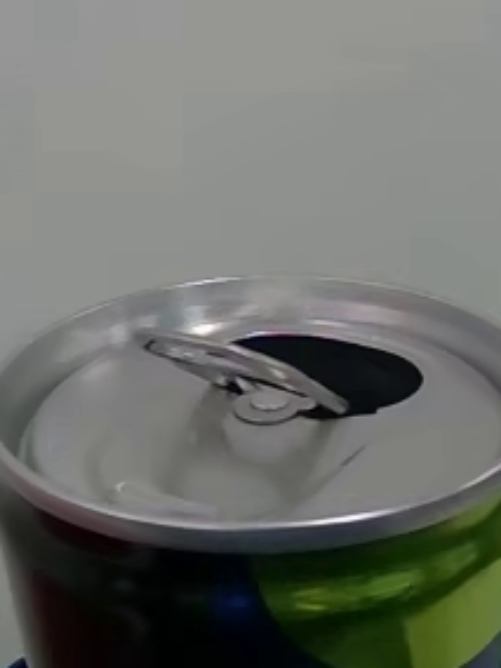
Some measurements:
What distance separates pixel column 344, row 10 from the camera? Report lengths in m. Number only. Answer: 0.229
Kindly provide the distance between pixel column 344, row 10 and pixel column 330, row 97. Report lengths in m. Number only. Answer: 0.021
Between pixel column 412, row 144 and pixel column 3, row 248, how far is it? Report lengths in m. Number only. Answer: 0.112
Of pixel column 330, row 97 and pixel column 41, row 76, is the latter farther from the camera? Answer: nope
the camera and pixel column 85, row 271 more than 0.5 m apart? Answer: nope
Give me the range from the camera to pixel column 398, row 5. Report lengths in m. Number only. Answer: 0.235
